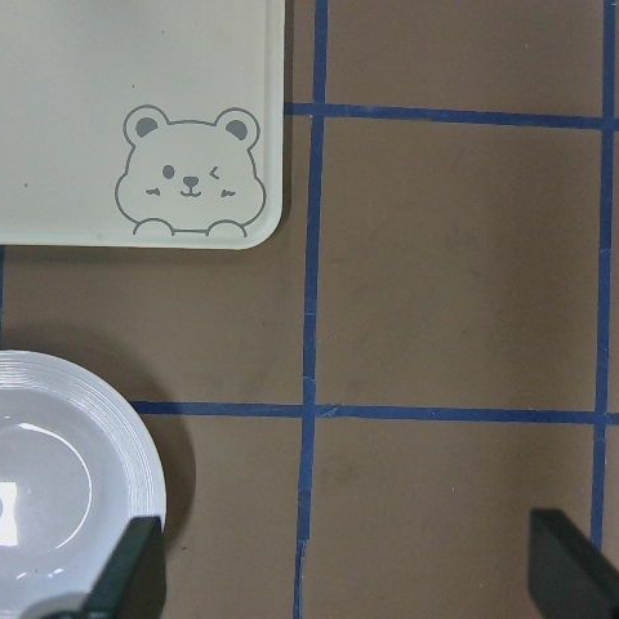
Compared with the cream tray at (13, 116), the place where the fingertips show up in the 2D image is lower.
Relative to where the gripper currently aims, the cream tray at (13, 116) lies 23.3 cm left and 17.2 cm up.
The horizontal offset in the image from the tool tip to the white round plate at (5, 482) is 23.7 cm left.
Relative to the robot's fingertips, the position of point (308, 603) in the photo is lower.
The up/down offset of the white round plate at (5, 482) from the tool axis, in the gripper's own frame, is 10.8 cm down.
